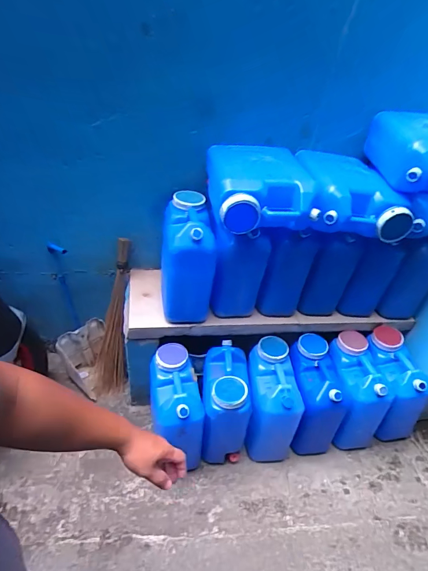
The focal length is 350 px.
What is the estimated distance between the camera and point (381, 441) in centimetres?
157.3

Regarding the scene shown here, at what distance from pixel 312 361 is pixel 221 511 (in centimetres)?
65.4

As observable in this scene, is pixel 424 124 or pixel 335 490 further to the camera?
pixel 335 490

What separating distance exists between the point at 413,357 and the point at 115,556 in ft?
4.507

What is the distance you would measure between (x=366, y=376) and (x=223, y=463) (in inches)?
26.73

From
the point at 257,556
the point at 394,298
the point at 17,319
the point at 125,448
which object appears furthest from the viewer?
the point at 394,298

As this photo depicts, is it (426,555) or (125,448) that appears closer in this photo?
(125,448)

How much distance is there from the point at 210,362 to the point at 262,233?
1.828 feet

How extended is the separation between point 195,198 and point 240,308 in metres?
0.459

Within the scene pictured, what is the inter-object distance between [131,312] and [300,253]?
2.338ft

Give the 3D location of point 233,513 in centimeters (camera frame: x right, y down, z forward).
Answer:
(7.1, 83.6, 128.6)

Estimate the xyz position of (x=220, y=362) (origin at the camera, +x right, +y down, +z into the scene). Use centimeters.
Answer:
(2.7, 30.9, 140.1)

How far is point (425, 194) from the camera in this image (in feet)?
3.865

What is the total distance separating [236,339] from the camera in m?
1.455

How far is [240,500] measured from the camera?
1.326 m

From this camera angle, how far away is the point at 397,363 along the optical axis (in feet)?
4.846

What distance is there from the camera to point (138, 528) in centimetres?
123.1

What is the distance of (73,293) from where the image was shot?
1621 mm

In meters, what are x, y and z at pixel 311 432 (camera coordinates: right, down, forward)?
(0.396, 0.596, 1.422)

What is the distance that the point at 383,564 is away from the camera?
1.189 metres

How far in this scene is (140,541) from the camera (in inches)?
46.96

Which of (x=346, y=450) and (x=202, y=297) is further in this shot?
(x=346, y=450)

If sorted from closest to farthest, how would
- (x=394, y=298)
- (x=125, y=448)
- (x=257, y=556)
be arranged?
(x=125, y=448)
(x=257, y=556)
(x=394, y=298)
